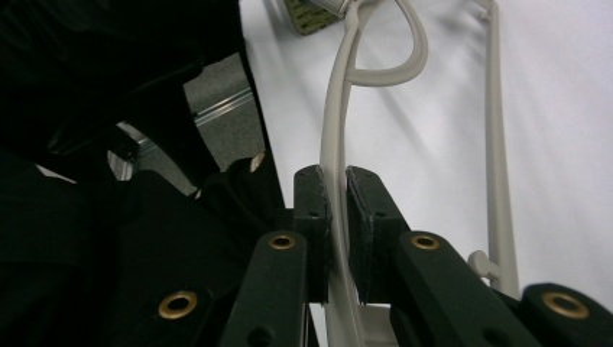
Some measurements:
> Quick one: depth of point 609,217? Roughly is fine.
176 mm
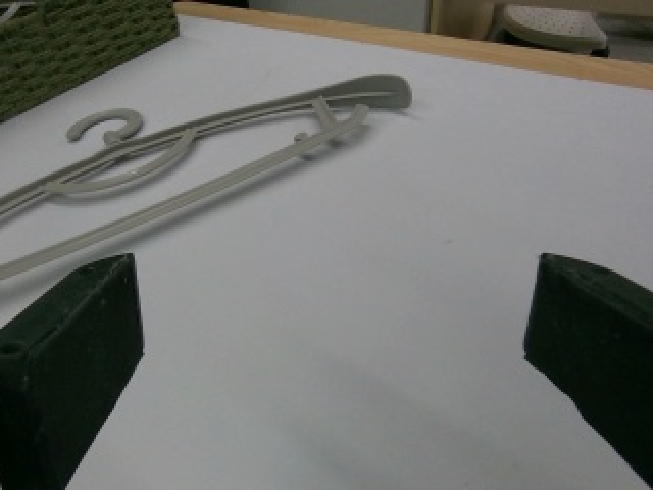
> Quick one: depth of point 578,297? Roughly is fine.
85 mm
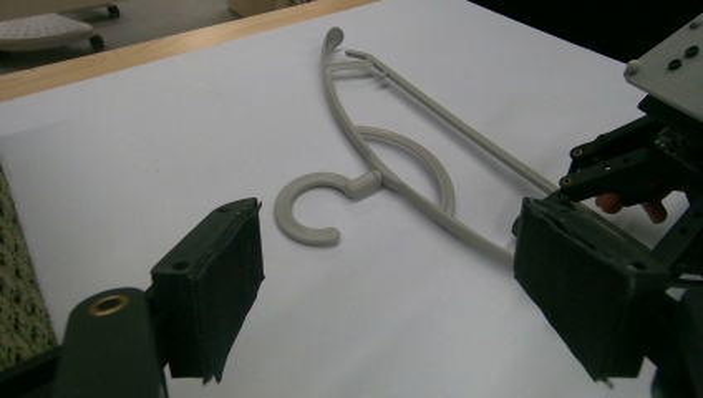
> Quick one: depth of point 17,196? Roughly is fine.
247 mm
